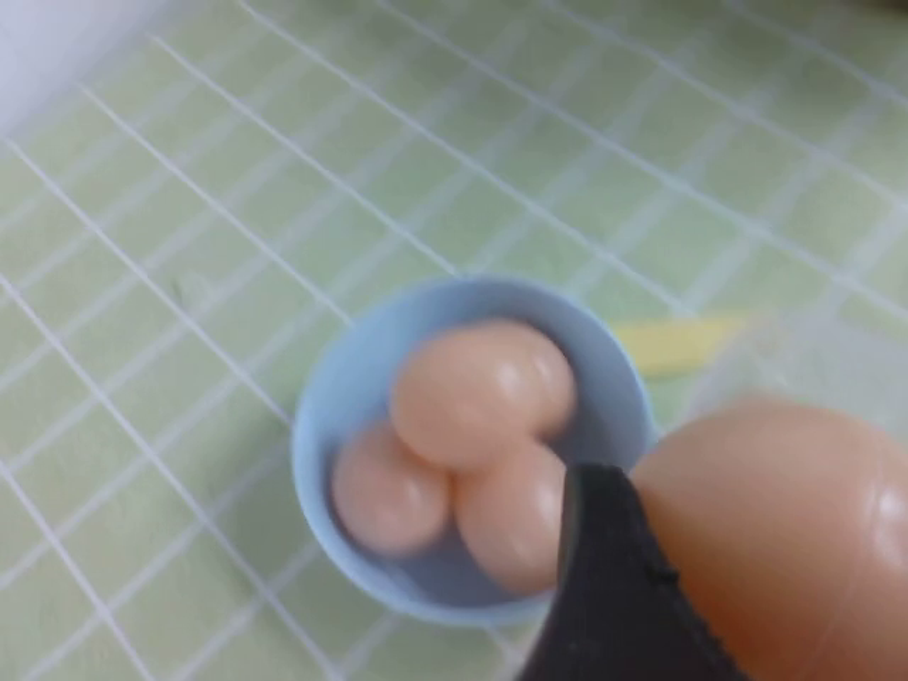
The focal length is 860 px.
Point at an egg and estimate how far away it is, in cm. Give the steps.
Pixel: (392, 497)
Endpoints: (339, 455), (437, 538)
Apparent size = √((437 − 339)² + (538 − 455)²) = 128 px
True size ≈ 4.2 cm
Depth = focal length × true size ÷ apparent size = 860 × 4.2 ÷ 128 = 28.2 cm
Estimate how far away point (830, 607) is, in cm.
9.8
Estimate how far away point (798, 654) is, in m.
0.100
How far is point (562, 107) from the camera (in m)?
0.403
